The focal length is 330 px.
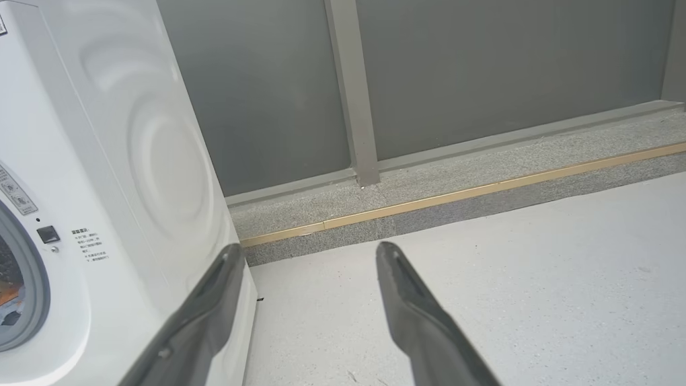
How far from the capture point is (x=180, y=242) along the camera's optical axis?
0.557 metres

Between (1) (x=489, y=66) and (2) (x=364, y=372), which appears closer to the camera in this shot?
(2) (x=364, y=372)

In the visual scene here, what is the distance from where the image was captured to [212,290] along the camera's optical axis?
0.092 meters

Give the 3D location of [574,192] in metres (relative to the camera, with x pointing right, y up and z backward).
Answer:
(0.802, 0.000, -1.212)

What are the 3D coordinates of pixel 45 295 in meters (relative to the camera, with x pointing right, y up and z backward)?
(-0.437, -0.151, -0.430)

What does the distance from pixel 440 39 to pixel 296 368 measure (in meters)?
1.217

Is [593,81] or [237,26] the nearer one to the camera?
[237,26]

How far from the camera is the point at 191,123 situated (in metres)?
0.713

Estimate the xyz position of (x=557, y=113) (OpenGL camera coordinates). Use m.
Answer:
(0.904, 0.337, -1.480)

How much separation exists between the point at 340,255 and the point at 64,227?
0.839 meters

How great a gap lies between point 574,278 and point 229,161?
3.863ft

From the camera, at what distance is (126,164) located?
0.444 meters

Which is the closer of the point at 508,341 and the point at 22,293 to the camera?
the point at 22,293

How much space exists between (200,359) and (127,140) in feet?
1.603

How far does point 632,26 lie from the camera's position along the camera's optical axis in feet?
4.595

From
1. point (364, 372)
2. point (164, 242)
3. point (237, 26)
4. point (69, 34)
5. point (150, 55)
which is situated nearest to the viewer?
point (69, 34)

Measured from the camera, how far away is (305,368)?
72.3 centimetres

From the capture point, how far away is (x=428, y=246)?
1096 mm

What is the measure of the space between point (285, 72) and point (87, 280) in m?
0.998

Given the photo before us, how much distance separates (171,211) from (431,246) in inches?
31.90

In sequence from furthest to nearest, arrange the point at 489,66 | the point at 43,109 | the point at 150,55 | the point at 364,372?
the point at 489,66
the point at 364,372
the point at 150,55
the point at 43,109

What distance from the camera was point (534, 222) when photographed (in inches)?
43.91

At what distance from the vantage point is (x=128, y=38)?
0.512m
